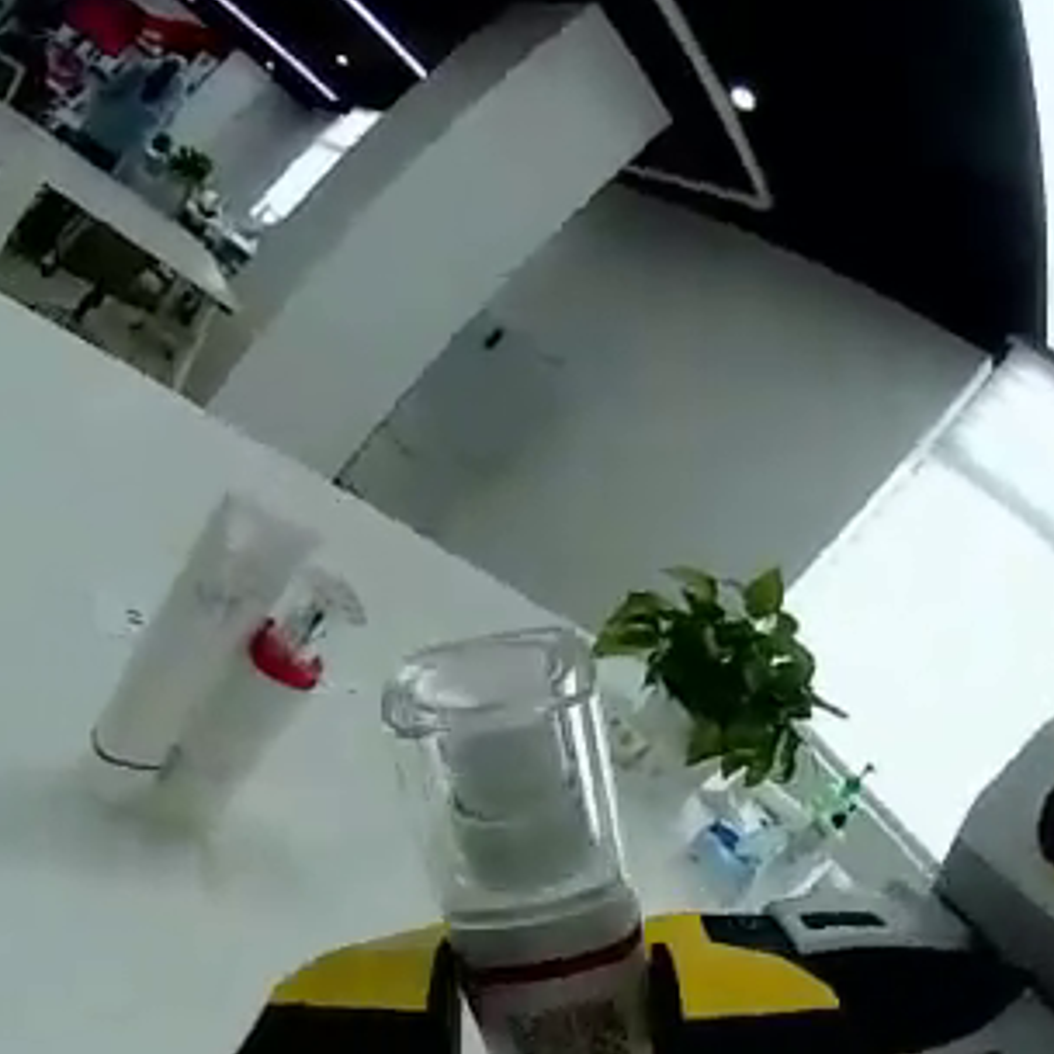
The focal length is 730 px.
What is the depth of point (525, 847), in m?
0.094
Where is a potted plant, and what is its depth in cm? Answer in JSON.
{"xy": [726, 657], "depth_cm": 103.8}
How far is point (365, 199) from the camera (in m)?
2.323
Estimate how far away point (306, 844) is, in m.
0.433
